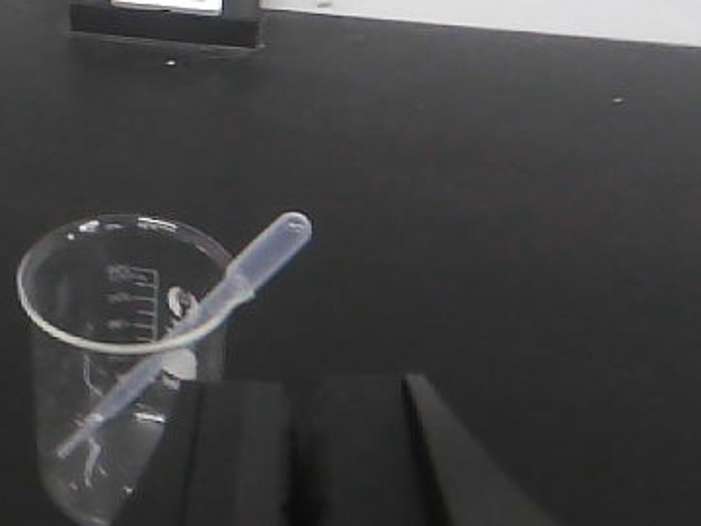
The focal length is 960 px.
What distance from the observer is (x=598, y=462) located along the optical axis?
43.3cm

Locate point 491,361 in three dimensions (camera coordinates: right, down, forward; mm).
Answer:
(69, 48, 479)

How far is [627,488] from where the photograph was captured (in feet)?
1.39

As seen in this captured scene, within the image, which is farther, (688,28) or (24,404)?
(688,28)

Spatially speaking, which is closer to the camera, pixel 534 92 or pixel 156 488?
pixel 156 488

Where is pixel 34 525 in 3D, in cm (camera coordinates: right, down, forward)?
(-12.0, 9.9, 36.7)

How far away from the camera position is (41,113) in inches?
24.79

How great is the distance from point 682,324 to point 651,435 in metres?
0.09

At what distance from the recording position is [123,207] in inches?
21.71

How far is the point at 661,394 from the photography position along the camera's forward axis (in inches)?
18.73

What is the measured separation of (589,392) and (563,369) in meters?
0.02

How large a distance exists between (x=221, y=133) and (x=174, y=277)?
0.28 m

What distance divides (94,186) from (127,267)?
0.21 m

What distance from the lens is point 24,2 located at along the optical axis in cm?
77.3

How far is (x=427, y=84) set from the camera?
29.09 inches

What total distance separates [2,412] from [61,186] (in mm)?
188

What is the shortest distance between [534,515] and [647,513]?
0.35 meters

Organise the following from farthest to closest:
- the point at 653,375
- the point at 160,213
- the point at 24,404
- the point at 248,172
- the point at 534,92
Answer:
the point at 534,92 → the point at 248,172 → the point at 160,213 → the point at 653,375 → the point at 24,404

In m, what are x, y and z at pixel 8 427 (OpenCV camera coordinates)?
(-0.144, 0.069, 0.405)

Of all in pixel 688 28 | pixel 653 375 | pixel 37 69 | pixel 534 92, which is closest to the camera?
pixel 653 375

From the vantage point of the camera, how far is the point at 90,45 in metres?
0.72

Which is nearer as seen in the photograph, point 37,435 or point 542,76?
point 37,435

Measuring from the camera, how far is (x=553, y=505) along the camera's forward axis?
410 mm
